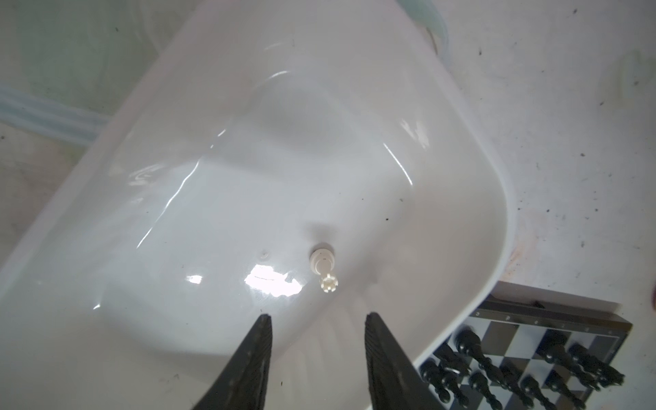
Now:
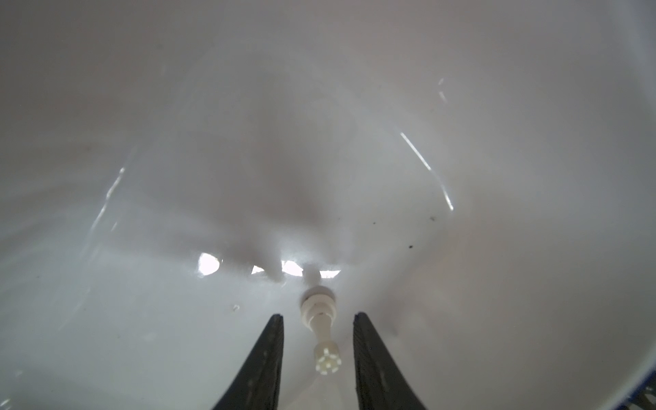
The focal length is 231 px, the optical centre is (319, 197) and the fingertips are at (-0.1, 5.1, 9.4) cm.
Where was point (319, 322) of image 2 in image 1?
[323, 264]
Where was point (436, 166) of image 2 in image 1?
[403, 164]
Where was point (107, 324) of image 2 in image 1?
[176, 255]
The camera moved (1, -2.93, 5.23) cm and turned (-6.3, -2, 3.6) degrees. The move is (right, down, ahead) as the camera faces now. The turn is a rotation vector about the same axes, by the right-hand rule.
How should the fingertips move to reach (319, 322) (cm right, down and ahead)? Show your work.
Match in image 1: (323, 264)
Lens distortion: small
Without the rotation = (323, 264) rotated by (6.3, 2, -3.6) degrees = (334, 237)
Disparity in y = 237 − 322 = -85 px
Pixels from centre = 237 − 197 = 40 px
Depth = (focal length × move down − pixels from centre × move ahead) ÷ disparity = (231 × (-2.93) − 40 × 5.23) ÷ (-85) = (-676.83 − 209.2) ÷ (-85) = -886.03 ÷ (-85) = 10.4 cm
Right of the camera ≈ 0.0 cm
Down from the camera ≈ 5.3 cm
Offset = (right, down, depth) − fingertips = (0.0, 5.3, 10.4) − (-0.1, 5.1, 9.4) = (0.1, 0.2, 1.0) cm
Between the fingers? maybe
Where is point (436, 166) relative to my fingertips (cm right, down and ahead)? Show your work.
Match in image 1: (403, 164)
Lens distortion: small
Without the rotation = (403, 164) rotated by (6.3, 2, -3.6) degrees = (411, 131)
Disparity in y = 131 − 166 = -35 px
Pixels from centre = 131 − 197 = -66 px
Depth = (focal length × move down − pixels from centre × move ahead) ÷ disparity = (231 × (-2.93) − (-66) × 5.23) ÷ (-35) = (-676.83 − (-345.18)) ÷ (-35) = -331.65 ÷ (-35) = 9.5 cm
Right of the camera = (x − centre x) × depth ÷ focal length = (436 − 319) × 9.5 ÷ 231 = 4.8 cm
Down from the camera = (y − centre y) × depth ÷ focal length = (166 − 197) × 9.5 ÷ 231 = -1.3 cm
Offset = (right, down, depth) − fingertips = (4.8, -1.3, 9.5) − (-0.1, 5.1, 9.4) = (4.9, -6.4, 0.1) cm
Between the fingers? no
